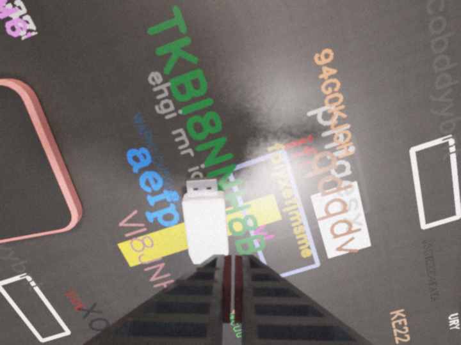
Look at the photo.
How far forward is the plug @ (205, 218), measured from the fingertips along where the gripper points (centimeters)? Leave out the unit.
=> 4.2
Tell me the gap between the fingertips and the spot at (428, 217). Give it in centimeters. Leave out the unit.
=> 11.6
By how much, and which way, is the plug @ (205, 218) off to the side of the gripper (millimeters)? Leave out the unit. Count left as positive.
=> 14
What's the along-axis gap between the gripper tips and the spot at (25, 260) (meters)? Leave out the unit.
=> 0.049
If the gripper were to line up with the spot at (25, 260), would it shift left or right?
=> left
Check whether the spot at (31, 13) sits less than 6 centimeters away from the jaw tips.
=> No
